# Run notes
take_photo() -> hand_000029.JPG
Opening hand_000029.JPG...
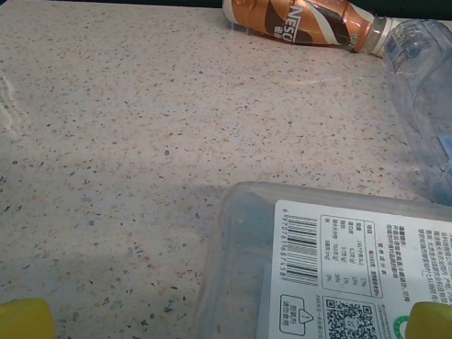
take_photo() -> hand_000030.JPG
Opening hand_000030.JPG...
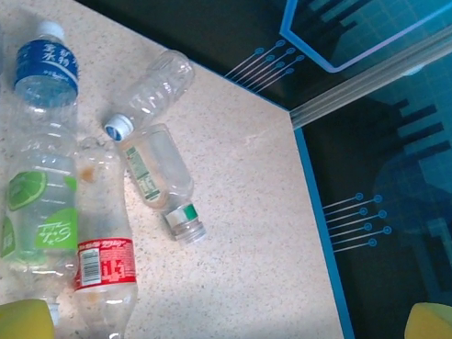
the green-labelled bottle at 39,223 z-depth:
12.2 inches.
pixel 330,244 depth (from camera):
33.7 inches.
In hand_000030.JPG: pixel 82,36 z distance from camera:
20.0 inches.
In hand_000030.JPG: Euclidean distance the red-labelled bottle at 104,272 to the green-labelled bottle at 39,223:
3.0 inches.
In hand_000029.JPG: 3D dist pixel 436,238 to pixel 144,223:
5.6 inches.
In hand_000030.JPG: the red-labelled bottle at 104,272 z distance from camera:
13.3 inches.
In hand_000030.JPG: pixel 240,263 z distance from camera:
22.8 inches.
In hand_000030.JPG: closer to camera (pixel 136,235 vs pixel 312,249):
Pixel 136,235.
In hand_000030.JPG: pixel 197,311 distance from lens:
18.8 inches.
